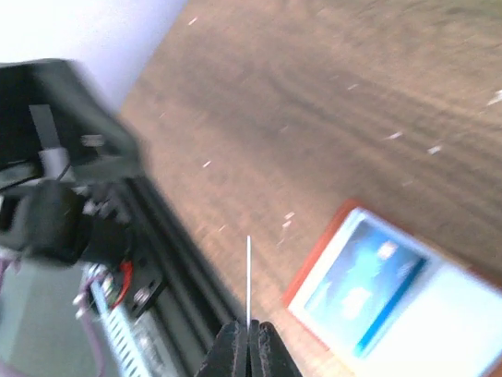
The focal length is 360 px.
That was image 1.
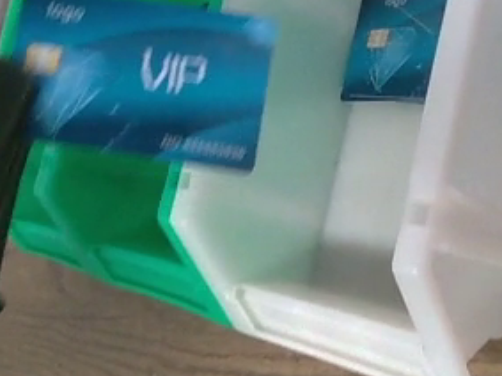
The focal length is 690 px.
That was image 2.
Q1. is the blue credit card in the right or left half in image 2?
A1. left

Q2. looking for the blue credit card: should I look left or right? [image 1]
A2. right

